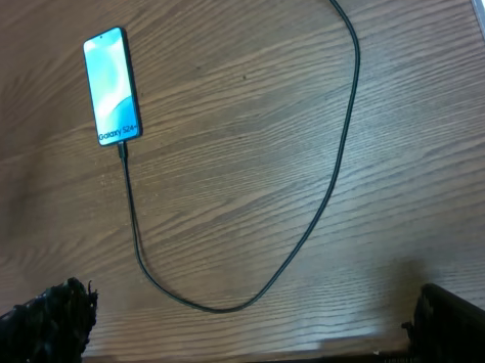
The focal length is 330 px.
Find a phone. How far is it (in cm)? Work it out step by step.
Pixel: (107, 59)
Endpoints: (102, 32), (121, 140)
Apparent span = sqrt((121 - 102)^2 + (140 - 32)^2) = 110 px
Actual span ≈ 15.7 cm
Distance from the camera = focal length * actual span / apparent span = 330 * 15.7 / 110 = 47.1 cm
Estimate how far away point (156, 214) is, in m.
0.458
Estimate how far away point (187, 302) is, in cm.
44.3
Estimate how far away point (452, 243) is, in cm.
33.2
